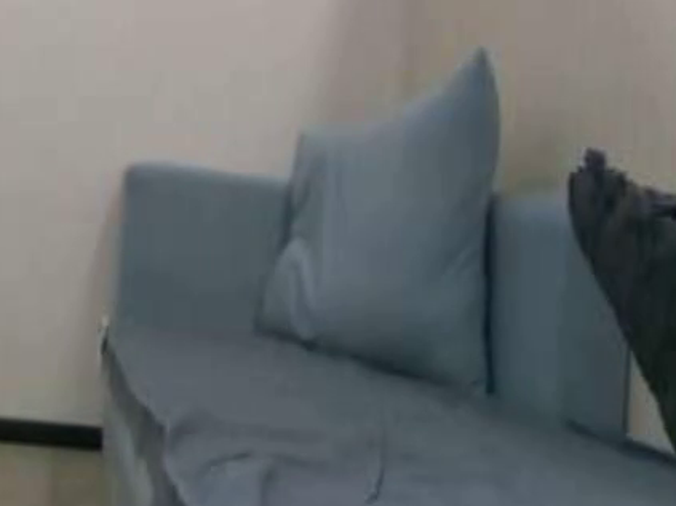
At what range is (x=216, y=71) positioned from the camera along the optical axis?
6.846 feet

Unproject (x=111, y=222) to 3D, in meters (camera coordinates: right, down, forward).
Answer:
(-0.603, -0.059, 1.994)

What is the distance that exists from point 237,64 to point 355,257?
0.667 metres

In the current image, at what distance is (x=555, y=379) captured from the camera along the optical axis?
1.377 meters

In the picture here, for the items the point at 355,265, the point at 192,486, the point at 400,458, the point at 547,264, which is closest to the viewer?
the point at 192,486

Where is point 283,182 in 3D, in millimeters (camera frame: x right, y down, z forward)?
(-147, -137, 2014)

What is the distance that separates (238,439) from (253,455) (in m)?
0.054

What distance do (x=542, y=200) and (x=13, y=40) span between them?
1.305 meters

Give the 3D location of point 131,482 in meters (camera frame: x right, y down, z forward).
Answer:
(-0.293, 0.246, 1.080)

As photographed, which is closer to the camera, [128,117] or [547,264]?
[547,264]

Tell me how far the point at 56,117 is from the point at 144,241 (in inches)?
13.94

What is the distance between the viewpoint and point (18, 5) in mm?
1883

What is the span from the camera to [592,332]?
1.392 metres

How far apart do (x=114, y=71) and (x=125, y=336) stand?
65.9 cm

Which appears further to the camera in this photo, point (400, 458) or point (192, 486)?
point (400, 458)

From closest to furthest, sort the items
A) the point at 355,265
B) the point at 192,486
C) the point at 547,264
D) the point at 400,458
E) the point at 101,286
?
the point at 192,486 → the point at 400,458 → the point at 547,264 → the point at 355,265 → the point at 101,286

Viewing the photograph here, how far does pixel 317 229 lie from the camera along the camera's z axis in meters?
1.831

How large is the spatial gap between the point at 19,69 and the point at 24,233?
12.79 inches

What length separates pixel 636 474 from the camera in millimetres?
1086

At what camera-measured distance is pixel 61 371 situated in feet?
6.418

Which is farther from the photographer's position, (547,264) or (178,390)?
(547,264)

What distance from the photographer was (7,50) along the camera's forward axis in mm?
1877

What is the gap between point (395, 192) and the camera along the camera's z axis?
5.314 feet
